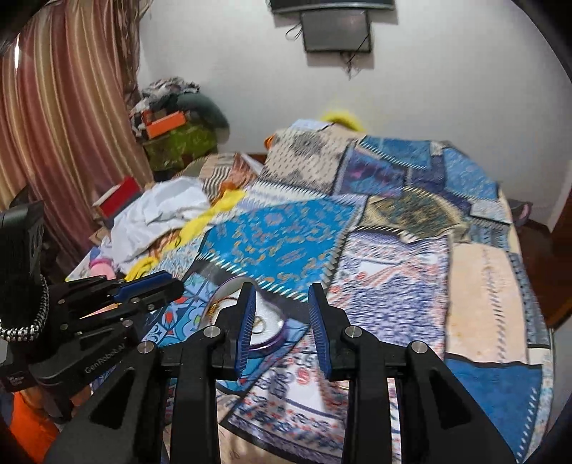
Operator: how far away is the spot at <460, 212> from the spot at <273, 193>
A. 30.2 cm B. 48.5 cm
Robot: B. 48.5 cm
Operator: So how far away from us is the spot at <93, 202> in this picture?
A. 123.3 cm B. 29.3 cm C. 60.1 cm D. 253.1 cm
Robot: A. 123.3 cm
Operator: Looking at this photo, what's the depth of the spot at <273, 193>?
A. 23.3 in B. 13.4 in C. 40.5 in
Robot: A. 23.3 in
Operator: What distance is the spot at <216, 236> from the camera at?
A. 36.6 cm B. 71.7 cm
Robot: A. 36.6 cm
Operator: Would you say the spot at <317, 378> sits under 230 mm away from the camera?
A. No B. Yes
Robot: B. Yes
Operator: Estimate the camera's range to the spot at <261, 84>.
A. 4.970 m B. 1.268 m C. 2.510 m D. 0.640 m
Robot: B. 1.268 m
